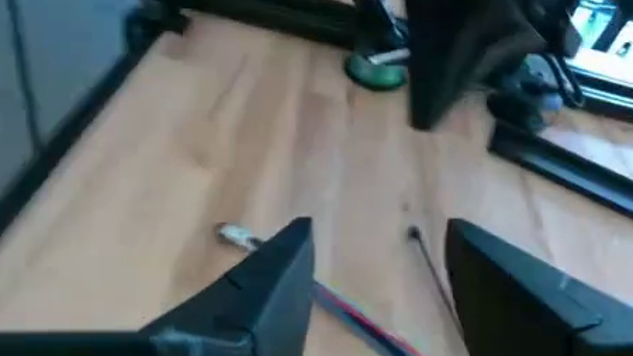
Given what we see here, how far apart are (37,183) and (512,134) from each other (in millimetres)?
397

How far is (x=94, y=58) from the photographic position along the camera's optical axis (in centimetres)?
39.1

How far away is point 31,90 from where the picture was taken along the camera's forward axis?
34.9 cm

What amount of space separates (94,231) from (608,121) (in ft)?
1.731

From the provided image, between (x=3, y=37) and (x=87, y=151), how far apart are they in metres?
0.159

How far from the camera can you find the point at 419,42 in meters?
0.225

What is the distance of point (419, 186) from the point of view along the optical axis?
1.184 ft

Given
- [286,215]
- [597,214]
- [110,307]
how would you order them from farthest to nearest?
[597,214] > [286,215] > [110,307]

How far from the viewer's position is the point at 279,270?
0.075m

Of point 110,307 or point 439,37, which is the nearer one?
point 439,37

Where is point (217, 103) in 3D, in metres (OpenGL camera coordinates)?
(-0.082, 0.063, -0.384)

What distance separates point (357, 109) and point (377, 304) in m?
0.198

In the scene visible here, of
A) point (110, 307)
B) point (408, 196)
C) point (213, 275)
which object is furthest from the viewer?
point (408, 196)

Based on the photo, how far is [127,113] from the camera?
35.4cm

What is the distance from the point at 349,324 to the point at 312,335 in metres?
0.023

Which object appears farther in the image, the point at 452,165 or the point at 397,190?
the point at 452,165

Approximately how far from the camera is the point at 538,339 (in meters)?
0.065

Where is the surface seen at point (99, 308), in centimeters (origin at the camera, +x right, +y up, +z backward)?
(-11.3, -6.8, -24.6)

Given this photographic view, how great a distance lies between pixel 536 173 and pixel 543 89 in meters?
0.108

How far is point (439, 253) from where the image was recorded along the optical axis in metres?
0.317

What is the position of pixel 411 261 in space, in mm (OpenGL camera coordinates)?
(65, -56, -308)

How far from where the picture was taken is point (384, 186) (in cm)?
35.3

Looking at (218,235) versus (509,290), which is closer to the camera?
(509,290)
